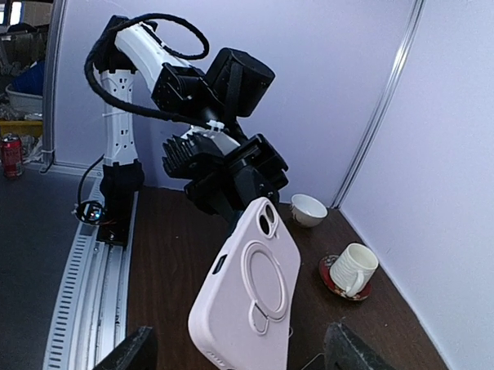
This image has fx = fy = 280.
Along the gripper's axis, how far is the phone case near (x=241, y=312) ahead of the jaws? Reply in plain English. -> Still 4.0 cm.
